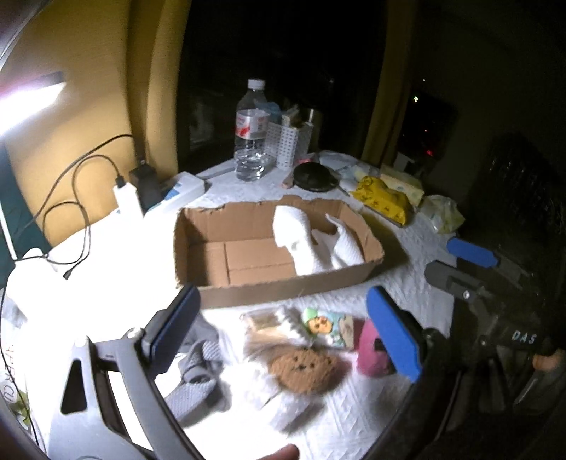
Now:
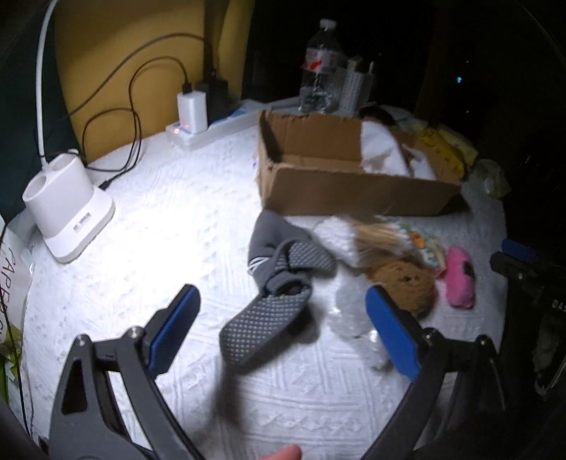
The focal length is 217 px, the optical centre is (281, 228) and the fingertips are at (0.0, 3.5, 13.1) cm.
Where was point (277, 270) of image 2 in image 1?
[189, 367]
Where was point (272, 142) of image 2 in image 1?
[194, 234]
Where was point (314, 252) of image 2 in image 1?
[220, 349]
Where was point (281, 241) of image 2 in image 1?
[195, 340]
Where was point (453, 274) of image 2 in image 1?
[363, 351]
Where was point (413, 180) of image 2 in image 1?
[317, 274]
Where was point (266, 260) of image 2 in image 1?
[184, 357]
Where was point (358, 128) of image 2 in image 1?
[272, 213]
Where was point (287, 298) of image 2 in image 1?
[199, 384]
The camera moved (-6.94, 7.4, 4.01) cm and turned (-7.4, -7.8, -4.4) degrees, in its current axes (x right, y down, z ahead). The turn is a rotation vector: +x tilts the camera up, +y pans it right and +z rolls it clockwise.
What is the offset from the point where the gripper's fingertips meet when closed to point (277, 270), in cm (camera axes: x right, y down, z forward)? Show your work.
Match in image 1: (189, 367)
Lens distortion: too large to triangulate
Depth by eye ≈ 14.8 cm
Right of the camera = (x - centre x) · depth / focal length = (277 - 281) · 14.8 / 217 = -0.3 cm
Down from the camera = (y - centre y) · depth / focal length = (270 - 228) · 14.8 / 217 = 2.9 cm
From the fingertips = (right, down, depth) - fingertips = (-0.3, 2.9, 14.8) - (0.0, 3.5, 13.1) = (-0.3, -0.6, 1.7) cm
Is that point where the fingertips would close? no
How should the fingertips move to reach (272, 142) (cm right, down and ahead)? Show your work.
Match in image 1: (194, 234)
Lens distortion: too large to triangulate
Depth by eye ≈ 27.0 cm
Right of the camera ≈ -1.2 cm
Down from the camera ≈ -11.4 cm
From the fingertips = (right, down, depth) - fingertips = (-1.2, -11.4, 27.0) - (0.0, 3.5, 13.1) = (-1.2, -14.9, 13.9) cm
Is that point where the fingertips would close? no
